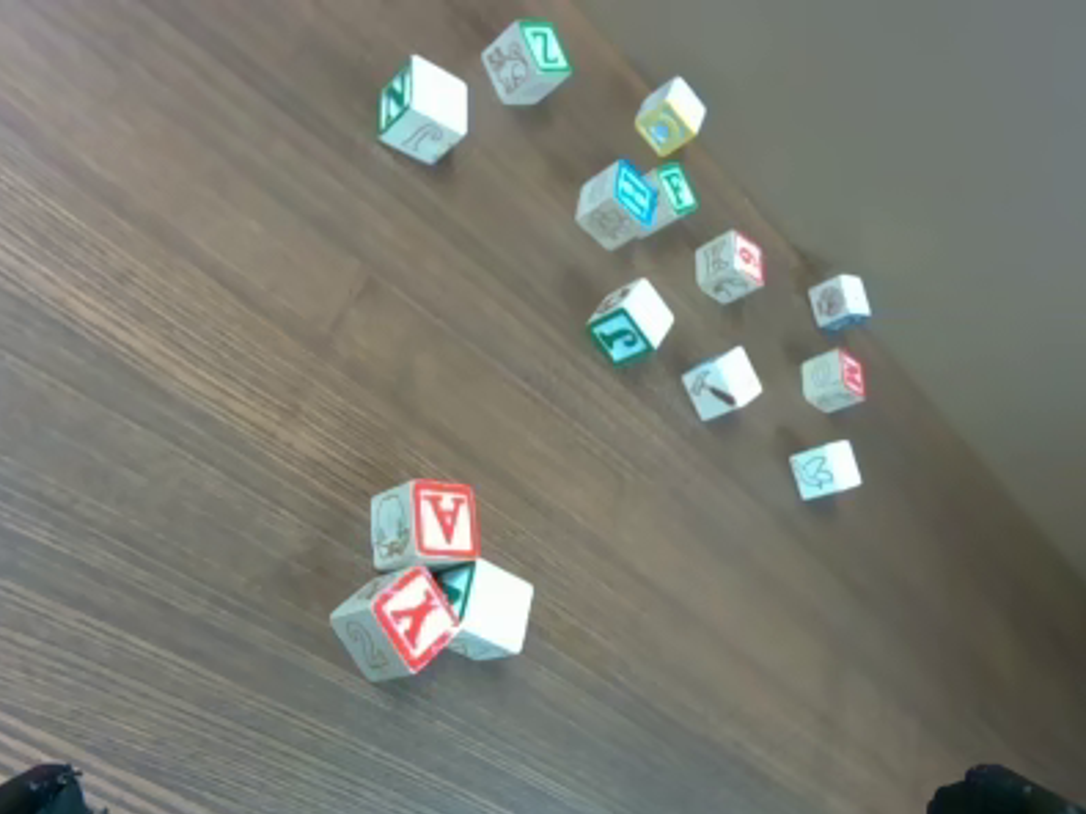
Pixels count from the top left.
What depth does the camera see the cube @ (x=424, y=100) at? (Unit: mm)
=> 391 mm
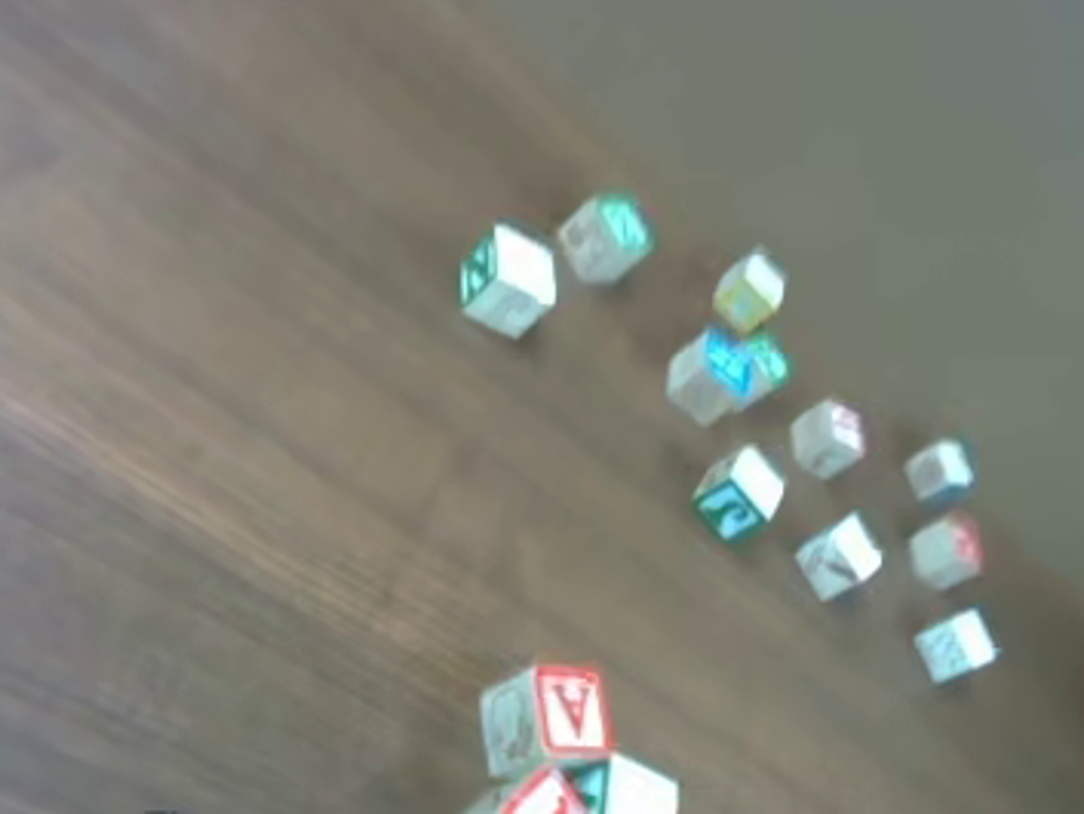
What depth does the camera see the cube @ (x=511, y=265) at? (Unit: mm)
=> 414 mm
